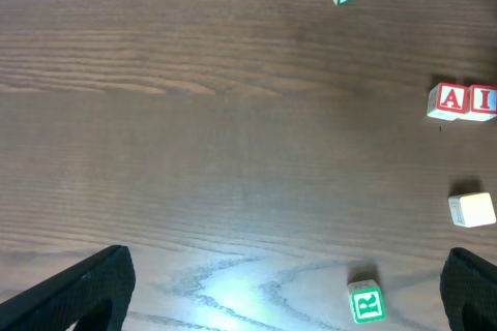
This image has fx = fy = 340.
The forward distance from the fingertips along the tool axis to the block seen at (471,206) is 198 mm.
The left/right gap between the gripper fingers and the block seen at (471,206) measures 184 mm to the right.
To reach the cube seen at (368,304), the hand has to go right.
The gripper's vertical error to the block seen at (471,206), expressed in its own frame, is 126 mm down.
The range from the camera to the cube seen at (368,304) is 317 mm.
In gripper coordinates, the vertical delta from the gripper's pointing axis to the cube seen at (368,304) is 203 mm down.
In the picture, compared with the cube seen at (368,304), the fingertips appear higher.
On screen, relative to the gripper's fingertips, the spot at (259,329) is lower.
